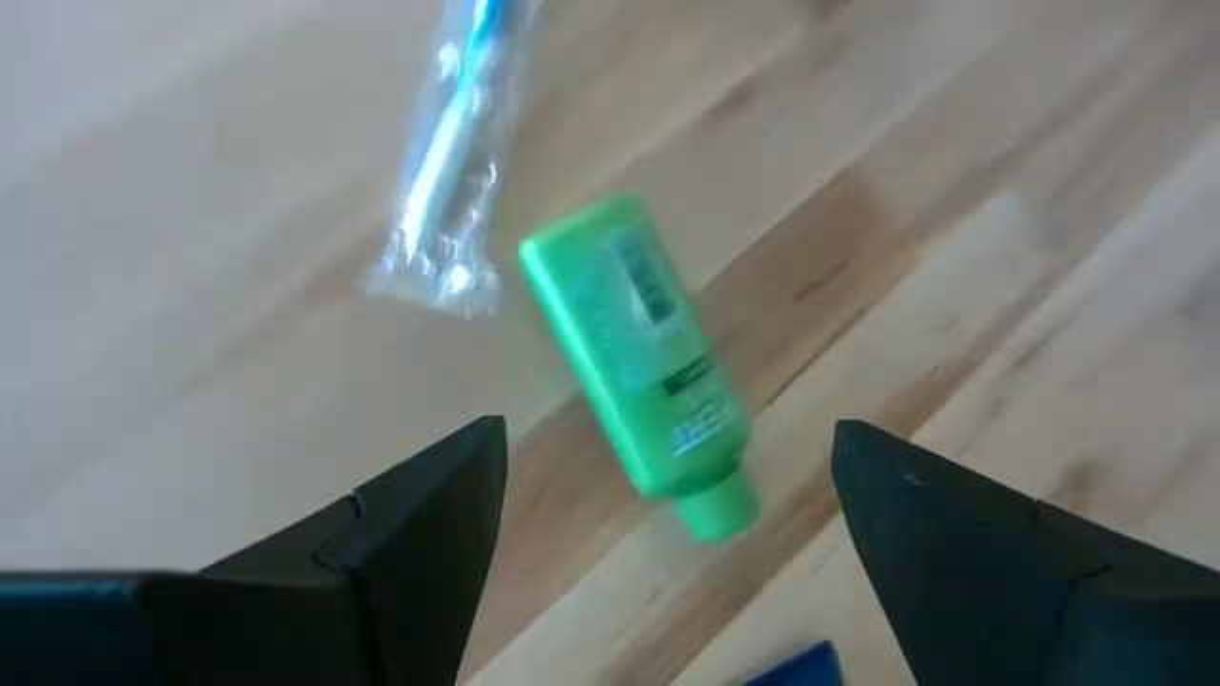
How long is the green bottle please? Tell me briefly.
My estimate is 4.0 inches.
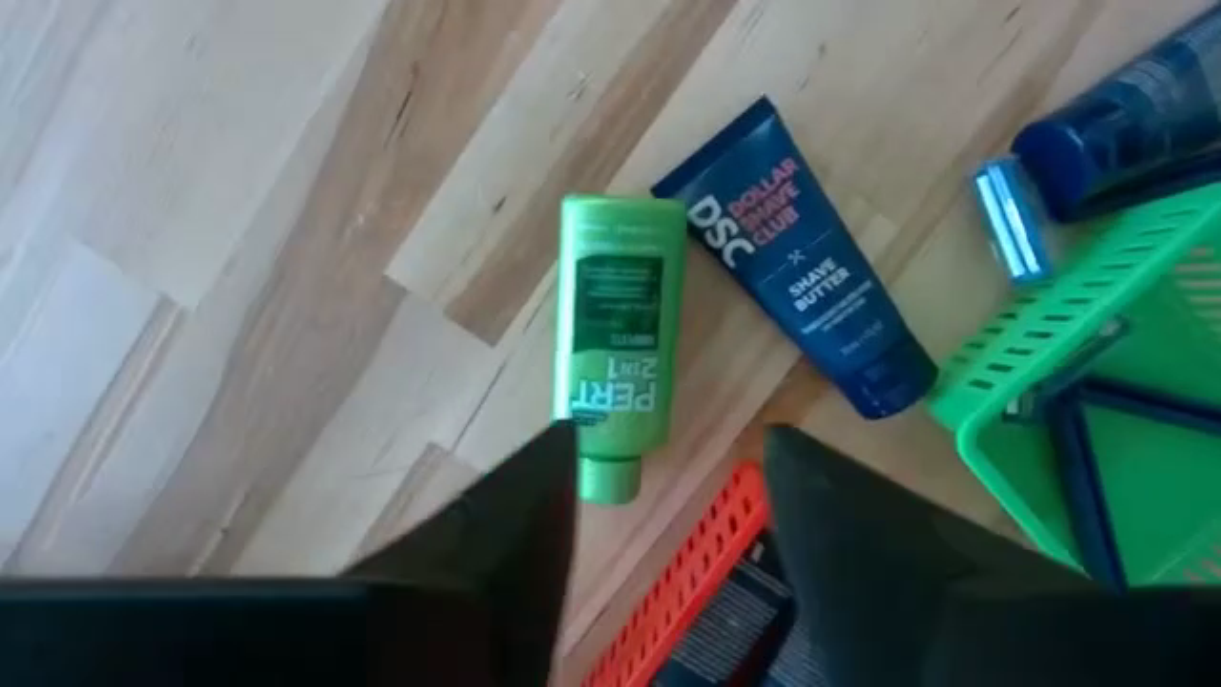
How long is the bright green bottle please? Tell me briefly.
My estimate is 3.7 inches.
